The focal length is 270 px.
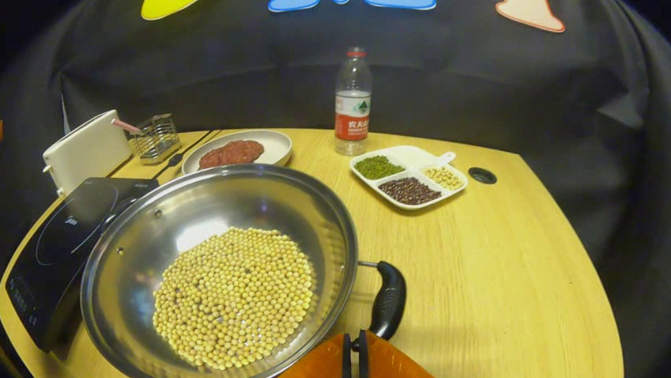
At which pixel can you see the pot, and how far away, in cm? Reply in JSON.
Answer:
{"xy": [220, 275], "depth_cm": 22.2}

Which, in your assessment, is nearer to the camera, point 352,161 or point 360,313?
point 360,313

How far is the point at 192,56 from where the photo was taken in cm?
51.1

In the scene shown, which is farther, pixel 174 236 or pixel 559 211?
pixel 559 211

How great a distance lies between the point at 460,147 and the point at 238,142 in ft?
1.446

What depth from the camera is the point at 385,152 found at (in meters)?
0.441

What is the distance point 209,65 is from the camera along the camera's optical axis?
522mm

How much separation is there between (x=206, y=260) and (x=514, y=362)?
316 millimetres

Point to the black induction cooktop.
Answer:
(60, 243)

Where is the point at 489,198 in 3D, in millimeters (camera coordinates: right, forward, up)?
(229, 347, -8)

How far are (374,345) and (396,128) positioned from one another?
1.652ft

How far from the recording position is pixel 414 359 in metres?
0.157

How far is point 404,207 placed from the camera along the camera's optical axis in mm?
315

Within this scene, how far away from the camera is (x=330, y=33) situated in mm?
456

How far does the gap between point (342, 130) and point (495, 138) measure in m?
0.333

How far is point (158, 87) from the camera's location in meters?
0.567

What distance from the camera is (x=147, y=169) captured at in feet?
1.536

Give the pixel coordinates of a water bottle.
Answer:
(351, 103)

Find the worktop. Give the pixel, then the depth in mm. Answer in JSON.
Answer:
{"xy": [510, 311], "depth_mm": 187}

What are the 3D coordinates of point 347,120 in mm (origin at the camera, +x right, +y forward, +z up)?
(19, 430, 132)

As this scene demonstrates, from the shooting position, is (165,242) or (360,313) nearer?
(360,313)
